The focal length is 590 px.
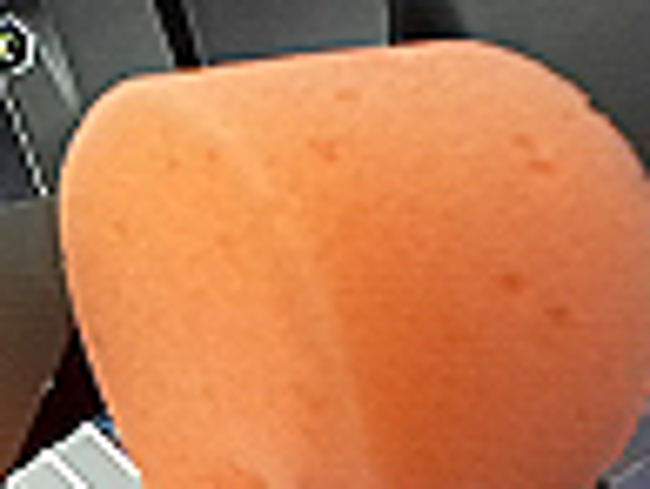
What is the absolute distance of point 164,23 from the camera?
0.498 meters

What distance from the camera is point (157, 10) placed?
0.495 metres

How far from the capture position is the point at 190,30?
0.515 meters

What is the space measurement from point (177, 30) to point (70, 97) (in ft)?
0.460

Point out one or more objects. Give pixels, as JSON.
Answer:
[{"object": "sponge", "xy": [365, 284]}]

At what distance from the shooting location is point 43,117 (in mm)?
581

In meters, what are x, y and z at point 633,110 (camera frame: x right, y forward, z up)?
(0.176, 0.360, 0.077)

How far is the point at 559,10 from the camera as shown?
367mm

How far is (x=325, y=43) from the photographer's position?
1.516 ft

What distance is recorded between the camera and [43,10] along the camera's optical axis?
54.7 centimetres

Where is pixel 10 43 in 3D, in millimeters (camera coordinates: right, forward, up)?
(-312, 551, 200)

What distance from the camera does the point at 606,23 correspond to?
0.356 meters
